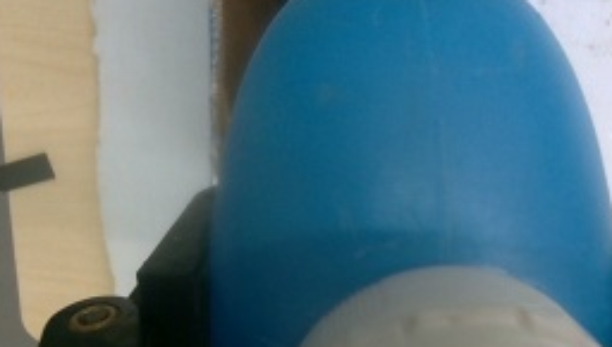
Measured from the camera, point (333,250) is 6.8 centimetres away.
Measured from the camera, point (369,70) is 7.3 centimetres away.
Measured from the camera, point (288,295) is 7.0 centimetres away.
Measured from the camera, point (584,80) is 35.1 centimetres away.
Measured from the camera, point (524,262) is 6.7 centimetres away.
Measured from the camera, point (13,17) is 37.2 centimetres away.
